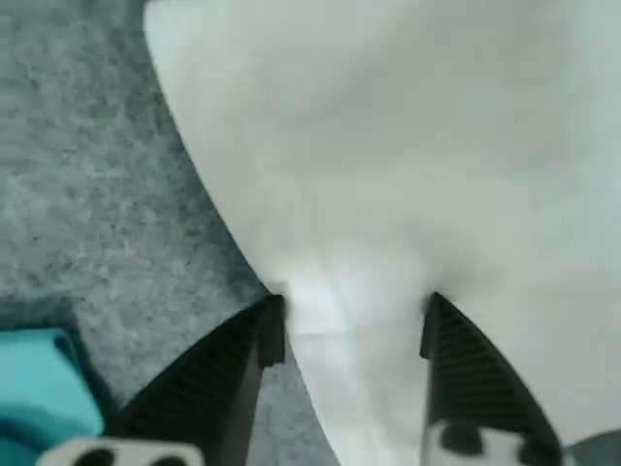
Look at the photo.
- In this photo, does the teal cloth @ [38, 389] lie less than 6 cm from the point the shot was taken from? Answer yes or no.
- No.
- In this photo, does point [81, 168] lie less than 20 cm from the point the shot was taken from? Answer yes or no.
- Yes.
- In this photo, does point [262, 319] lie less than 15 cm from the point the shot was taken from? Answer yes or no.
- Yes.
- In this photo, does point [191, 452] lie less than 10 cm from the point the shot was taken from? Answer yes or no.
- Yes.
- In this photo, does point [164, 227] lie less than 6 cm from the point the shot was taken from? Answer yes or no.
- No.
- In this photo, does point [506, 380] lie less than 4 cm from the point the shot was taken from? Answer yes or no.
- No.
